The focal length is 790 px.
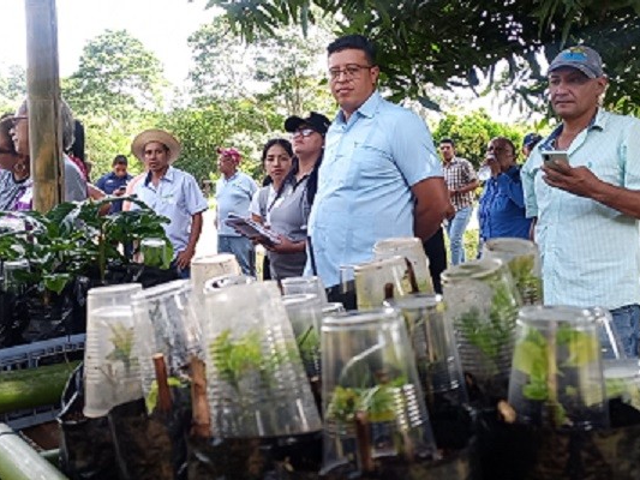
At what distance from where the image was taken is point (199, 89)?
3139cm

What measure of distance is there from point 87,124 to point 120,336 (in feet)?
114

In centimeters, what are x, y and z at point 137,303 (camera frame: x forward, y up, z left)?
(114, -9, 26)

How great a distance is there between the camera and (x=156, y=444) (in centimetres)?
106

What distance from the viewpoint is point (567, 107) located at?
257 cm

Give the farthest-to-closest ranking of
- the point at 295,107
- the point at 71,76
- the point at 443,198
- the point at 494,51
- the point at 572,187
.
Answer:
the point at 71,76
the point at 295,107
the point at 494,51
the point at 443,198
the point at 572,187

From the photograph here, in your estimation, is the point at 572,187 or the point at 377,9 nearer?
the point at 572,187

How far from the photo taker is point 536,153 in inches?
111

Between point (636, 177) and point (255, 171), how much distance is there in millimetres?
24778

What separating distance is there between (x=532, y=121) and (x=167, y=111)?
100 ft

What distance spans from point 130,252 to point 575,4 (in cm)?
177

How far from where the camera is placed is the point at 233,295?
981 mm

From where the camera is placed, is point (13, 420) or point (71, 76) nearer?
point (13, 420)

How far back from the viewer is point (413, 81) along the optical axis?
399cm

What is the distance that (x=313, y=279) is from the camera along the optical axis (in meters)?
1.41

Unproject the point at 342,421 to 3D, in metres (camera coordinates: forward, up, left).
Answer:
(0.89, -0.20, -0.03)

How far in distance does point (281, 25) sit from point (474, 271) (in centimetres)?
288

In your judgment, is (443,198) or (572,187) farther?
(443,198)

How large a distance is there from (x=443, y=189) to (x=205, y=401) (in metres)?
2.09

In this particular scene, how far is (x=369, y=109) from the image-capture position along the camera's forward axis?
2985 millimetres

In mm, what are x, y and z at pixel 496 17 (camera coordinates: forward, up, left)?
(3768, 1066, -845)

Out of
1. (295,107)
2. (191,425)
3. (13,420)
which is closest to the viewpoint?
(191,425)

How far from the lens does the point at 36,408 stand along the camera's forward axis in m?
1.94
